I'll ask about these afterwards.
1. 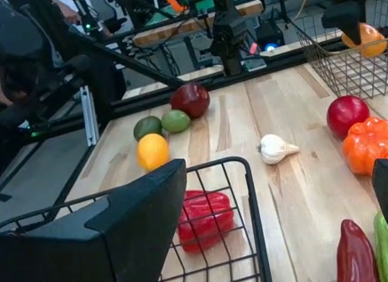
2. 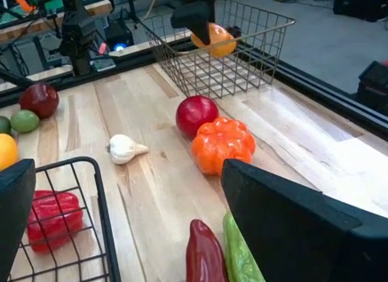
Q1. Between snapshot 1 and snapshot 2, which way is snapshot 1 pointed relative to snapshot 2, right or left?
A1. left

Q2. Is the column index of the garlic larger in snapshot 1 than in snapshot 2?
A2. yes

